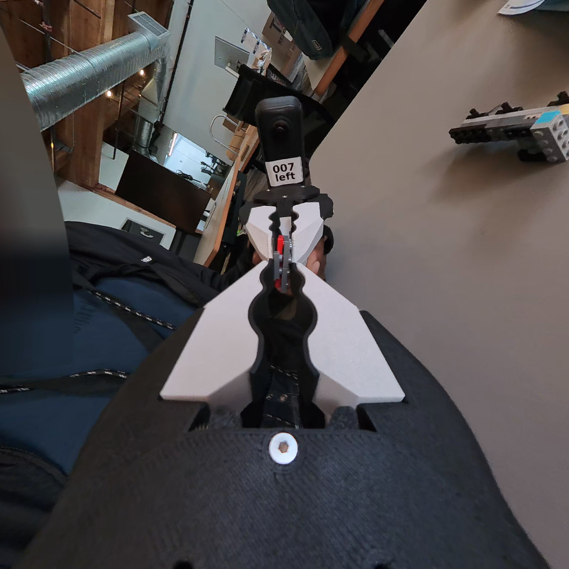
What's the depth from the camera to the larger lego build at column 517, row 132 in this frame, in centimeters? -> 15 cm, roughly.
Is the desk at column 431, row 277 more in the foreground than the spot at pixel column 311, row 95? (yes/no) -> Yes
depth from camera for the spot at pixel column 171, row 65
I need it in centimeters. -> It's about 495 cm away.
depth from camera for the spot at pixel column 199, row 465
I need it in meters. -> About 0.05 m.
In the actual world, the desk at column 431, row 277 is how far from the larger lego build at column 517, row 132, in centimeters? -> approx 10 cm
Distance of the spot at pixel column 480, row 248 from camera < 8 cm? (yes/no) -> No
